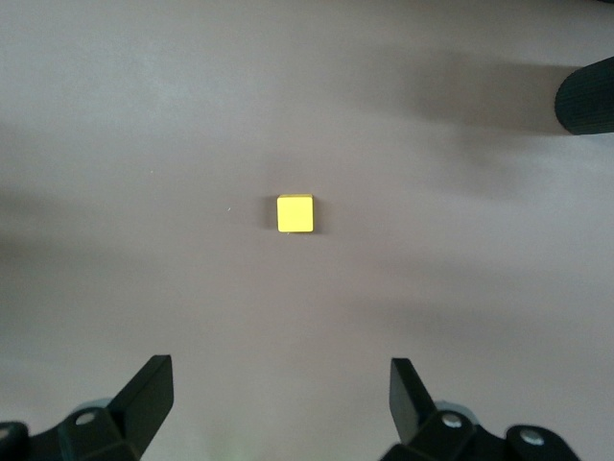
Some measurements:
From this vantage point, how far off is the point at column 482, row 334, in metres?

0.608 m

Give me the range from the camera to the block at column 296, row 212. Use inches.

20.6 in

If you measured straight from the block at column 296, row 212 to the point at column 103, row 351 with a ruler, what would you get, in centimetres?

41.7 cm

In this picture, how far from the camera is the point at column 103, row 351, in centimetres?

62.5 cm

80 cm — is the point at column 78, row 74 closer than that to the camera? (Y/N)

Y

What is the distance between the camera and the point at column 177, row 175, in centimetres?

56.5 cm

